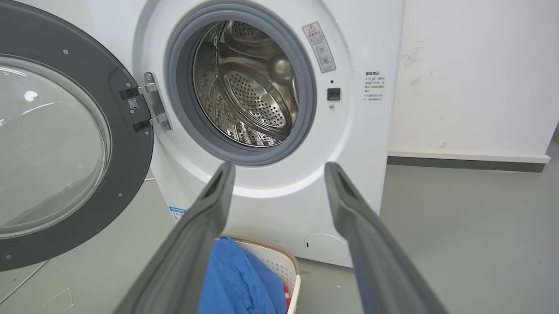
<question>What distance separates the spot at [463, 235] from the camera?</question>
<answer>It's about 0.677 m away.</answer>
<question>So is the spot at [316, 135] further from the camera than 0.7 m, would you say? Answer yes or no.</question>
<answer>no</answer>
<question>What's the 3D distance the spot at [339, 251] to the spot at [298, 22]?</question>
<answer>Roughly 0.519 m in a straight line.</answer>
